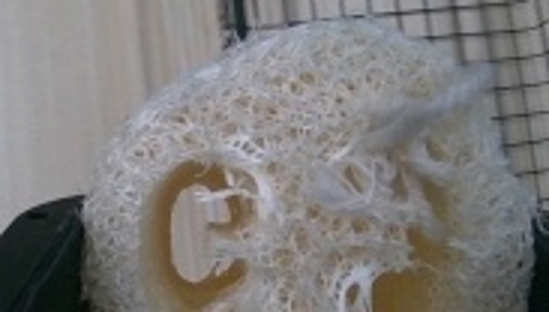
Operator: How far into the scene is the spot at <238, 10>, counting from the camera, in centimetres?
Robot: 28.7cm
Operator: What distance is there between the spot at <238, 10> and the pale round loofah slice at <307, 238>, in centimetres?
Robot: 22.4cm
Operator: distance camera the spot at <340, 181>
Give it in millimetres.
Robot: 74mm
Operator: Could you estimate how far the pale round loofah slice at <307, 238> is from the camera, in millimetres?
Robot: 75mm
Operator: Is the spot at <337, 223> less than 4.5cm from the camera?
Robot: no
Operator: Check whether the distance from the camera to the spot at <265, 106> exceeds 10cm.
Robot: no
